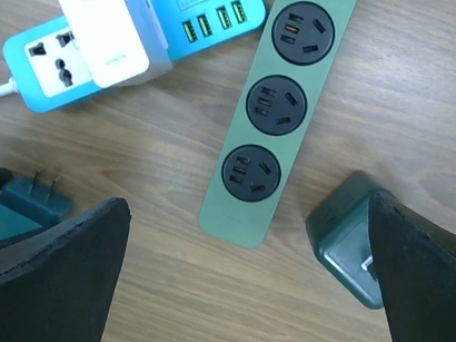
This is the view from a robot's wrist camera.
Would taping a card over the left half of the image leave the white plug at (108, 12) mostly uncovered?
no

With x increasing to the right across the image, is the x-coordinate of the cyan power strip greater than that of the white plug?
yes

